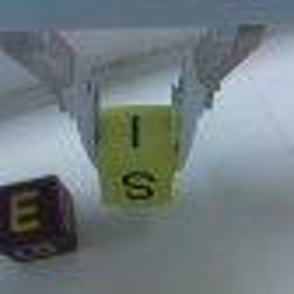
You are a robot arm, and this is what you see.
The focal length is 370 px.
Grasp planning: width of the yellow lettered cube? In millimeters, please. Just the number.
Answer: 35
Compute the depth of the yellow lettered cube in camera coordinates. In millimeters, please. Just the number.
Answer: 175
